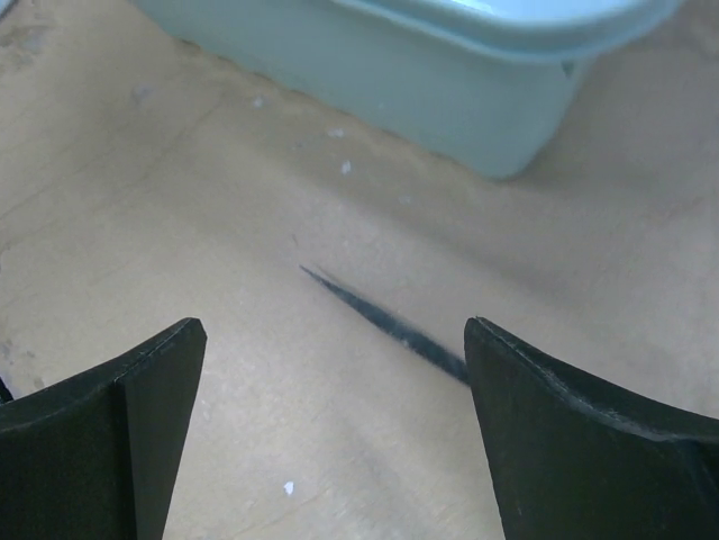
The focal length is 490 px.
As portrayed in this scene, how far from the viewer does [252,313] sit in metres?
0.256

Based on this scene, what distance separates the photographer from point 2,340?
0.286 m

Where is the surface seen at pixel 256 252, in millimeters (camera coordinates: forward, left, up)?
(263, 56, 9)

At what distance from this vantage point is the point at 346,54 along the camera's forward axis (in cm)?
19.6

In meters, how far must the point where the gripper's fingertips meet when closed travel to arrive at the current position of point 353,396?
0.096

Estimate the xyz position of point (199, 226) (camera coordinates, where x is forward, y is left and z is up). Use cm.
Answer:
(27.4, 9.1, 2.5)

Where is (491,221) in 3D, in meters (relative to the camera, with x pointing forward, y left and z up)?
(0.240, -0.064, 0.024)

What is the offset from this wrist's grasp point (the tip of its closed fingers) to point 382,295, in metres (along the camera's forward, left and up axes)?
(0.094, -0.019, 0.005)

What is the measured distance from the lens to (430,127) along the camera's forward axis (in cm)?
22.0

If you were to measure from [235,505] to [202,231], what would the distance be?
0.146m

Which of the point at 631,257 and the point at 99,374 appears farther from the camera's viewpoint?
the point at 631,257

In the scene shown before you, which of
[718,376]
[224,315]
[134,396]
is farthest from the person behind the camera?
[224,315]

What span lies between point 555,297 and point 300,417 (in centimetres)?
13.3

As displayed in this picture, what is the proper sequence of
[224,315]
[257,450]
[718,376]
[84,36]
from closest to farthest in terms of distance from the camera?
[718,376]
[257,450]
[224,315]
[84,36]

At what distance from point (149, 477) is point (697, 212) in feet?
0.788

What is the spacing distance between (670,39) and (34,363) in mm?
383

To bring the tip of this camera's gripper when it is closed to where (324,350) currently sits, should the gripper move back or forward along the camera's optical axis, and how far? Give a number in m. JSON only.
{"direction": "forward", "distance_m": 0.094}

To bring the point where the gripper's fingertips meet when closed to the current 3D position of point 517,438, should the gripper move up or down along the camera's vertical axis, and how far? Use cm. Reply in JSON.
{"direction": "down", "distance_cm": 1.9}

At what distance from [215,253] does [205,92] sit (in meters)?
0.103

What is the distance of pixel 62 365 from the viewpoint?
27.3 cm

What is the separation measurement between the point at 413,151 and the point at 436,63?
9.4 cm

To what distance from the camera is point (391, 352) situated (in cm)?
23.6

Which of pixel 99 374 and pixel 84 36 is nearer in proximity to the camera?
pixel 99 374

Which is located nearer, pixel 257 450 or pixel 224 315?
pixel 257 450

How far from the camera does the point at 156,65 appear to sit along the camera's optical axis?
1.009 ft

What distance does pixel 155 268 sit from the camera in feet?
0.900

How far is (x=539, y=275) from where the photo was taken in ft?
0.755
